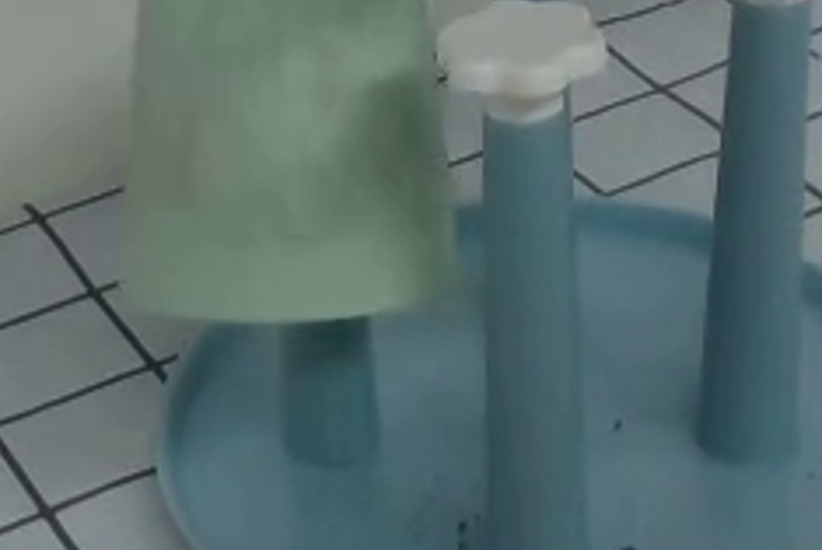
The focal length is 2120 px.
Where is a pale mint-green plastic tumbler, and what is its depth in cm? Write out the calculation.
Location: (288, 110)
Opposite edges: (131, 106), (438, 106)
Apparent size = 438 - 131 = 307 px
Actual size ≈ 7.1 cm
Distance from the camera = focal length × actual size / apparent size = 2120 × 7.1 / 307 = 49.0 cm
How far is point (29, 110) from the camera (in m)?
0.670
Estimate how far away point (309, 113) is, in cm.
46.7
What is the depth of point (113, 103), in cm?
68.5
